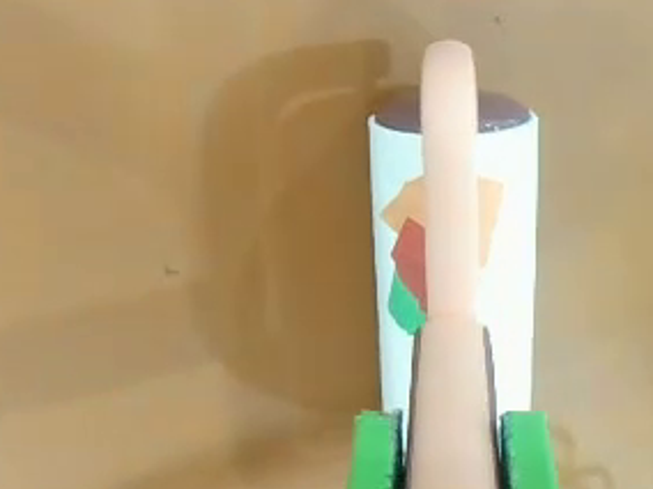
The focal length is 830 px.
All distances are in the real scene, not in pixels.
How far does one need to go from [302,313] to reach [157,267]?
0.047m

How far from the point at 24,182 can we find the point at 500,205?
0.381 feet

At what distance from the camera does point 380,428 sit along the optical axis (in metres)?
0.144

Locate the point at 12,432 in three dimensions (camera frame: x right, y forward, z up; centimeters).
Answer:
(-8.8, 21.8, -5.2)

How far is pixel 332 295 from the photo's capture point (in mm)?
245

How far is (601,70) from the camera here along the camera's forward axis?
258 millimetres

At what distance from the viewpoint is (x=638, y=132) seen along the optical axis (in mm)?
273

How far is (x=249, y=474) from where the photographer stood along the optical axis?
0.832 ft

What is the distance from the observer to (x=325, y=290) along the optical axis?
9.60 inches

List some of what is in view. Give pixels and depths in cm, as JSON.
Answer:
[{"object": "pink roller handle", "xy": [449, 432], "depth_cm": 13.4}]

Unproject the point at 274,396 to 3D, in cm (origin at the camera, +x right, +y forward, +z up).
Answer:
(-1.6, 24.8, -4.5)

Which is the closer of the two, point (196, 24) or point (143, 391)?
point (196, 24)

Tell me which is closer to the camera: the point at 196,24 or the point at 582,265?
the point at 196,24

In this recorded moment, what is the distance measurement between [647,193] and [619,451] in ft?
0.370

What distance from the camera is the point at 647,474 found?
0.339 m

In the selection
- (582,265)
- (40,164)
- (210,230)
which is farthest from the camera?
(582,265)

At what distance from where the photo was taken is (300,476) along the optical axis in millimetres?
261

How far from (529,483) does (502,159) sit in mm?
84
